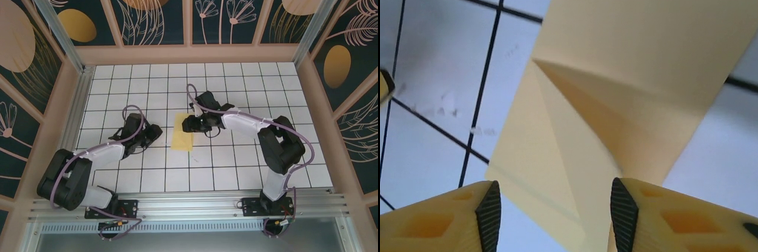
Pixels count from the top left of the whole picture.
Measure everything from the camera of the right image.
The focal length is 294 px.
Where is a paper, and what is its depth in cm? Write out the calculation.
Pixel: (646, 39)
Endpoints: (551, 3), (713, 102)
Apparent size = √((713 − 551)² + (102 − 3)²) = 190 px
True size ≈ 9.6 cm
Distance from the camera = focal length × true size ÷ apparent size = 294 × 9.6 ÷ 190 = 14.9 cm
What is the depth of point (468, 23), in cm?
19.8
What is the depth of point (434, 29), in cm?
21.7
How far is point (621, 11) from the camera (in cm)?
14.4
